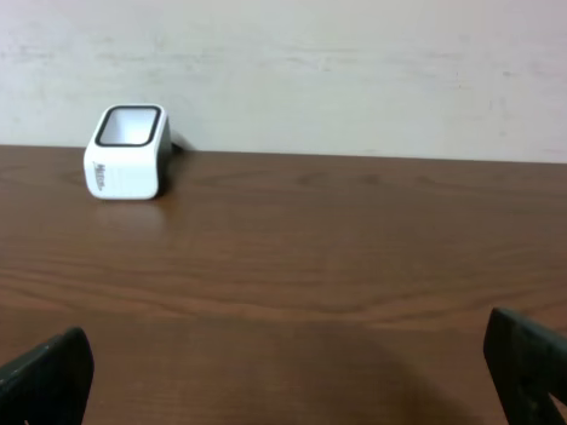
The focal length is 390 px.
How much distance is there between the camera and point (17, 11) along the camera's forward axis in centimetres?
52.9

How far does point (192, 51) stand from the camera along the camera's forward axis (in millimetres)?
544

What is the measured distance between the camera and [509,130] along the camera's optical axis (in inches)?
22.84

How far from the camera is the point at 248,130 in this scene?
600 mm

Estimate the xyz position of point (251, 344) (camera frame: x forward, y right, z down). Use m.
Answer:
(0.301, -0.025, 0.101)

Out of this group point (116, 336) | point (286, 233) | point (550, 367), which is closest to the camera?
point (550, 367)

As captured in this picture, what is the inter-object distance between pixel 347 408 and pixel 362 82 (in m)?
0.437

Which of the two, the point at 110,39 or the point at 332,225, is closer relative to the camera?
the point at 332,225

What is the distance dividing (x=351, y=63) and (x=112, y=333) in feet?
1.464

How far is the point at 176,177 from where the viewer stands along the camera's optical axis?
0.541 metres

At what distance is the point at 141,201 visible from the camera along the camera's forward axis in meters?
0.483

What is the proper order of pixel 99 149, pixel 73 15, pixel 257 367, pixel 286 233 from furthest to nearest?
pixel 73 15, pixel 99 149, pixel 286 233, pixel 257 367

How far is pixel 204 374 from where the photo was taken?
277 mm

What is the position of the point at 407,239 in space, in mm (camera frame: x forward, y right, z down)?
(425, 134, 29)

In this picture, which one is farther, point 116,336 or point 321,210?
point 321,210

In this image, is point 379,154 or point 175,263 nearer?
point 175,263

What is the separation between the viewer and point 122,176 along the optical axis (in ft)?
1.528

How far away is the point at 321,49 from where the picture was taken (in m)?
0.535

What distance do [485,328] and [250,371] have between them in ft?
0.629

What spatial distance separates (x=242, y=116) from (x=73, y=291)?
1.141 feet

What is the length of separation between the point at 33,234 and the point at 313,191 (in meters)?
0.326

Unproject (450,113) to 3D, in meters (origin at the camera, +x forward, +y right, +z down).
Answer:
(0.571, 0.241, -0.144)

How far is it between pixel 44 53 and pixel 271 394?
0.568 meters
